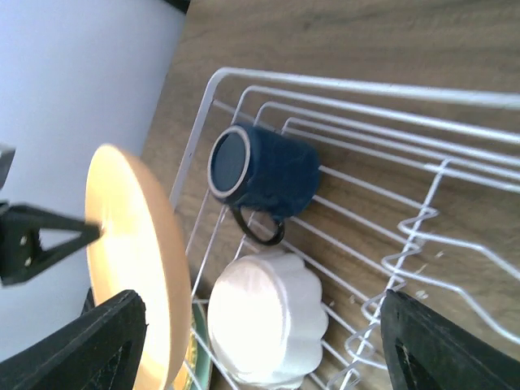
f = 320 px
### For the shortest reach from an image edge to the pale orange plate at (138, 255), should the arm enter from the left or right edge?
Left.

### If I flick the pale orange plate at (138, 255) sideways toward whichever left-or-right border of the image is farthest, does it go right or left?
Right.

